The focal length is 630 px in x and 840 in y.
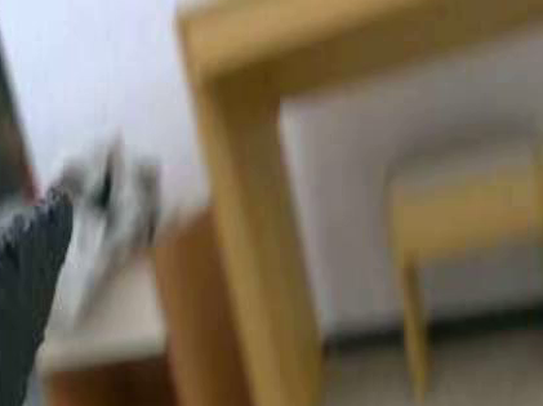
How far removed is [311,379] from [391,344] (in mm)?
280

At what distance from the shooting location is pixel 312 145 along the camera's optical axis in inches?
68.65

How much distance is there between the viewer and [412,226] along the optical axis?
1.406m

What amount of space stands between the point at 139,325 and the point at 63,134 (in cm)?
74.4

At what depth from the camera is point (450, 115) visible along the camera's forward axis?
5.244 feet

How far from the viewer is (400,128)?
164.9 cm

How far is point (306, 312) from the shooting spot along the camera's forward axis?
1.639 m

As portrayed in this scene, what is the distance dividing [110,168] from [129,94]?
42.7 cm

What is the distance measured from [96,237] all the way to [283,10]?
0.548 meters

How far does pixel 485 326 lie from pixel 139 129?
1.060 m

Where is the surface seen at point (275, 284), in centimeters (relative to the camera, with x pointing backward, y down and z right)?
(-148.3, 14.6, 0.9)

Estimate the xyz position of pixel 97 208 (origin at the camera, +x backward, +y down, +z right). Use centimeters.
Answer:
(-142.3, 1.0, -39.4)

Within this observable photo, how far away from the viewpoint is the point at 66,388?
62.29 inches

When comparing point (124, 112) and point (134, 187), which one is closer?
point (134, 187)

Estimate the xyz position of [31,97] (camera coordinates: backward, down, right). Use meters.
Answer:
(-1.979, -0.248, -0.754)

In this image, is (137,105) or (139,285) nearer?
(139,285)

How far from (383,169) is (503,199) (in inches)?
16.15

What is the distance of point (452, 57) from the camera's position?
59.14 inches

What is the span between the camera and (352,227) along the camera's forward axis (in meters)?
1.746

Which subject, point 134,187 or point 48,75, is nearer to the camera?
point 134,187

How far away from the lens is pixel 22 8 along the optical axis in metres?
1.924
